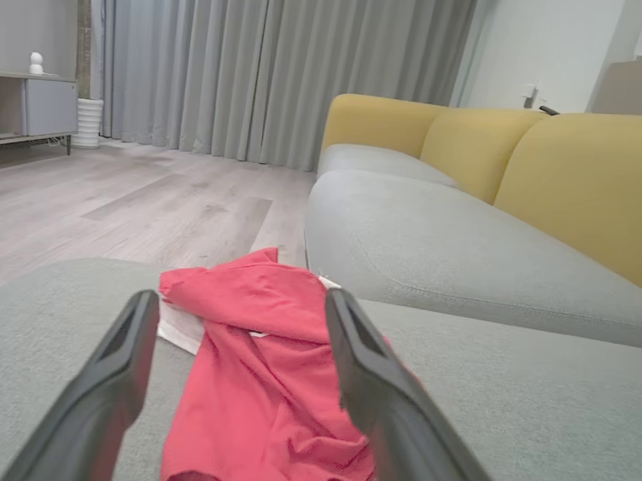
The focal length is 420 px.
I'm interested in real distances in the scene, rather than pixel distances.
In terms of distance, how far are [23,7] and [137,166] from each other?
1217 mm

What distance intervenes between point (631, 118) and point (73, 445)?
4.831ft

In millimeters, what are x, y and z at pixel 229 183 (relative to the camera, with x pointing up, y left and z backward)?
(369, 591, -2680)

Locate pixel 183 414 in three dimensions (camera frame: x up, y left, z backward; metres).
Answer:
(-0.101, 0.078, -0.227)

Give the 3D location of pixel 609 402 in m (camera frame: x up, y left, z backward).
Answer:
(-0.130, -0.226, -0.361)

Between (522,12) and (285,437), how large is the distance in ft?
9.796

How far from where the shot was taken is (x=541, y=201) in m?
1.413

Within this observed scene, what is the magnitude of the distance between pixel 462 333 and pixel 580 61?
1956 mm

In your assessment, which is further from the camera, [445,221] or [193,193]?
[193,193]

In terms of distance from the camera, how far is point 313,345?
0.274 metres

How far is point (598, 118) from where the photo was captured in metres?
1.339

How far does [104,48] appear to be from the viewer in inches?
134.63

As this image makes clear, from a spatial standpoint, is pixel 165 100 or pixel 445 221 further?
pixel 165 100

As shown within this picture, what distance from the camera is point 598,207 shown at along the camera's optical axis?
115.2cm

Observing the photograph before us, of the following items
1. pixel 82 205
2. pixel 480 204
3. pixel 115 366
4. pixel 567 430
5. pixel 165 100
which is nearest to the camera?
pixel 115 366

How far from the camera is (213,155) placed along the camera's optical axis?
370.1cm

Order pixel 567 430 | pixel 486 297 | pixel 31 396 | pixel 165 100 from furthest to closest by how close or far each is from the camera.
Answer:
pixel 165 100 → pixel 486 297 → pixel 567 430 → pixel 31 396

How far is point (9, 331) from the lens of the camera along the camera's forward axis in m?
0.291

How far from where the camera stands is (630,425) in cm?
33.5

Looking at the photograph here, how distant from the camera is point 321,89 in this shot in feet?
11.857

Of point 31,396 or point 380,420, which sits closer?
point 380,420

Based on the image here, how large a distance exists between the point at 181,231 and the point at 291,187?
4.458 ft

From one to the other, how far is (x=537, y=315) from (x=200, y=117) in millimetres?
3463
